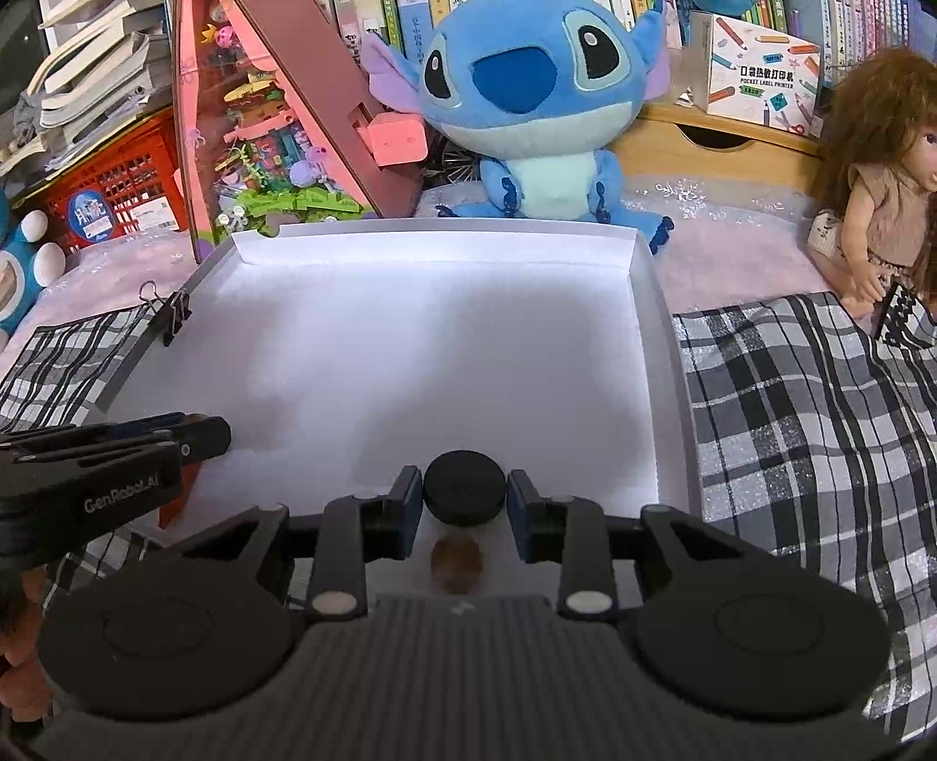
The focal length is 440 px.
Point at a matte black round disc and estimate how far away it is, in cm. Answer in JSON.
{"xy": [464, 495], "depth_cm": 15.4}
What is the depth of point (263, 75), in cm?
22.6
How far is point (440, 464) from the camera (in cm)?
16.2
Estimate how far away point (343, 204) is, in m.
0.28
